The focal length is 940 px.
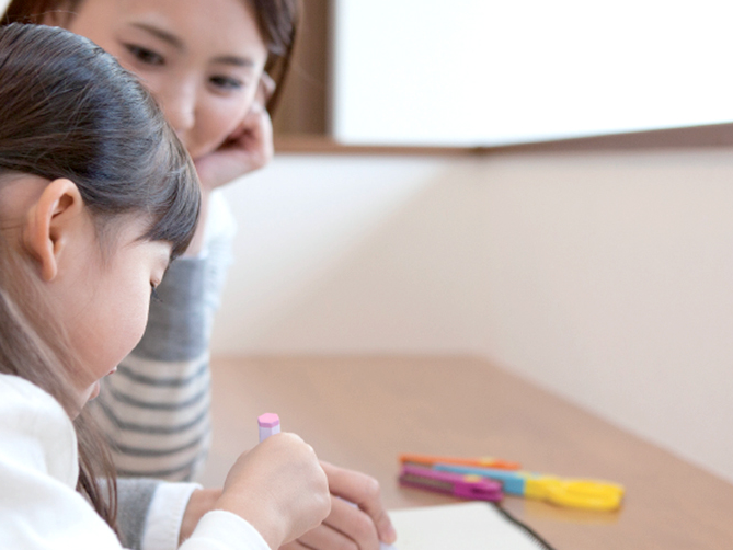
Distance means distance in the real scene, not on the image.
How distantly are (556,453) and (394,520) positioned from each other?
0.30 metres

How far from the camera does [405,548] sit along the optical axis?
72 cm

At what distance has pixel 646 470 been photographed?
0.96 m

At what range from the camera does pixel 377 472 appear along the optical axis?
0.93 meters

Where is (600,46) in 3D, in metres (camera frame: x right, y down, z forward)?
(0.47, -0.46, 1.93)

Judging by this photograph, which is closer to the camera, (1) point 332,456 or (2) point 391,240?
(1) point 332,456

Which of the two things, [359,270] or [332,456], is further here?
[359,270]

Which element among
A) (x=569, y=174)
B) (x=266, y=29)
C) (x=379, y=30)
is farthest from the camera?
(x=379, y=30)

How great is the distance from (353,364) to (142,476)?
727 millimetres

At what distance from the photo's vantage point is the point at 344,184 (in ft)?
5.60

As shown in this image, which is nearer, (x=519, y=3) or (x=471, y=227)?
(x=471, y=227)

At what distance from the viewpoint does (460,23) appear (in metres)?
2.10

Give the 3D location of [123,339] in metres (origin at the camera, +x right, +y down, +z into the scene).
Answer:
(-0.13, 0.03, 0.49)

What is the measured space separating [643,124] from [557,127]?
1.03 feet

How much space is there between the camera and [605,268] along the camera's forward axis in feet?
3.97

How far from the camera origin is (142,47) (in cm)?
84

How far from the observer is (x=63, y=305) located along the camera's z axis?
0.46m

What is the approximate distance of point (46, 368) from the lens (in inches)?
17.3

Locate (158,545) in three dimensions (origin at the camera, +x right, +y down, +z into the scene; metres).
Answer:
(-0.15, 0.20, 0.68)

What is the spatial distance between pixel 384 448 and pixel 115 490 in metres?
0.45

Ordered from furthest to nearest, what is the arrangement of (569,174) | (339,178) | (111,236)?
(339,178) → (569,174) → (111,236)

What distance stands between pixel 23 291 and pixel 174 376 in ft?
1.57

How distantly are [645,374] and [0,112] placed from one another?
2.75ft
